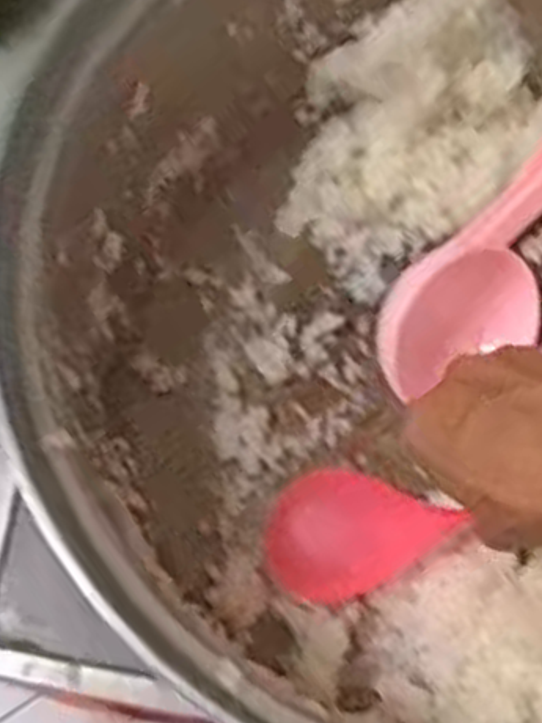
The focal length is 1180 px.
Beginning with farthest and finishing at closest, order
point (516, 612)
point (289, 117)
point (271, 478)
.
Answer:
1. point (289, 117)
2. point (271, 478)
3. point (516, 612)

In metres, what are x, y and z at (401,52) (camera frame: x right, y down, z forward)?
(0.072, -0.169, 0.662)

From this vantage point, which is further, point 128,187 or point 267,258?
point 267,258

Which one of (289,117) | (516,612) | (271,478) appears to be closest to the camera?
(516,612)

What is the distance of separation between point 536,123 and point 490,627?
30.4 centimetres

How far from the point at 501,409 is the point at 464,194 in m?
0.279

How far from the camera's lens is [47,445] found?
1.590 feet

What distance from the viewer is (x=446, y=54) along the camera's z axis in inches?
26.98

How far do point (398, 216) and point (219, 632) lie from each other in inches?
10.50

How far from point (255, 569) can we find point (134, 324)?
15.5cm

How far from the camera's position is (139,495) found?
624mm

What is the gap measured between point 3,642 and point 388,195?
13.30 inches

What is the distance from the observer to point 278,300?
69.6cm

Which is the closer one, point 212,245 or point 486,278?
point 486,278

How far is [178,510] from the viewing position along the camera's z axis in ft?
2.068

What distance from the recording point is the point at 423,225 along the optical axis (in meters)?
0.703

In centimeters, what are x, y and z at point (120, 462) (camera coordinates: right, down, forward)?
(-8.0, 5.4, 62.7)

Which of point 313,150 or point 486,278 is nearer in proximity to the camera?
point 486,278

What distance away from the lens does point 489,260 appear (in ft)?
2.064

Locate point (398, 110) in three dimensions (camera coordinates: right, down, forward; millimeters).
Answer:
(74, -144, 694)

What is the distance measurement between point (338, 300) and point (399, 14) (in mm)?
161

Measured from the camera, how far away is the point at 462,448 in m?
0.458

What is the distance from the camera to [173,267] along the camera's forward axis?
0.688 metres
